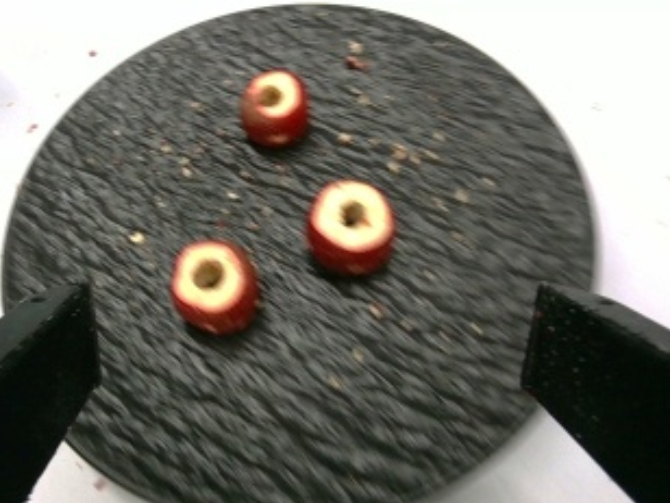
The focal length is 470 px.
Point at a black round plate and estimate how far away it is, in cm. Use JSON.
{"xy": [462, 129], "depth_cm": 18.3}
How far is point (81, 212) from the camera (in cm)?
19.1
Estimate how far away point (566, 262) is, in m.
0.150
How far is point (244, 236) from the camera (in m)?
0.184
